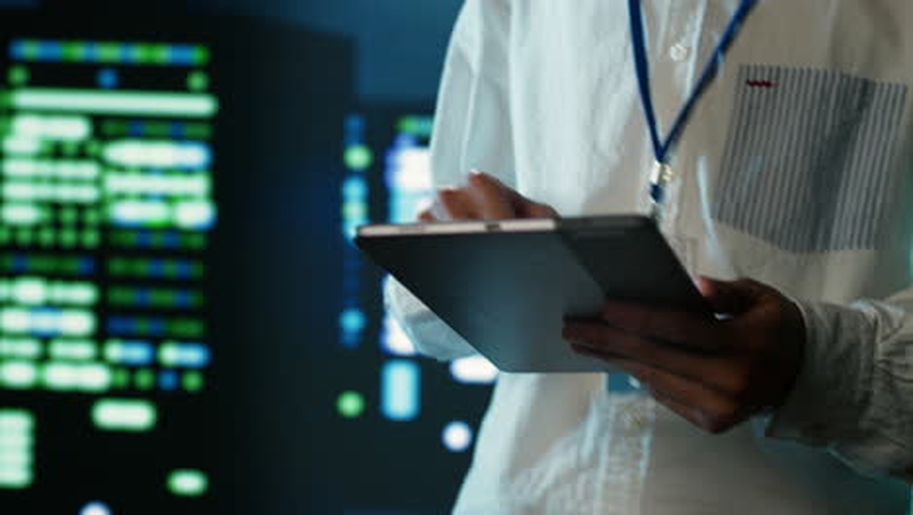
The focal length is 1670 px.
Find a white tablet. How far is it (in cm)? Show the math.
Position in the image: (531, 279)
Edges: (356, 240), (695, 287)
Span in pixels = √((695 - 356)² + (287 - 240)²) = 342 px
Real span ≈ 21.3 cm
Depth = focal length × real span / span in pixels = 1670 × 21.3 / 342 = 104.0 cm
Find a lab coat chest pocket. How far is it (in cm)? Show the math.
Position in the image: (810, 157)
Edges: (767, 240), (851, 77)
Span in pixels = √((851 - 767)² + (240 - 77)²) = 183 px
Real span ≈ 13.8 cm
Depth = focal length × real span / span in pixels = 1670 × 13.8 / 183 = 125.9 cm
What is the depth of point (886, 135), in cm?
123.7
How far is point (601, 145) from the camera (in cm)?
130.3
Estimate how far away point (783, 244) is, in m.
1.250
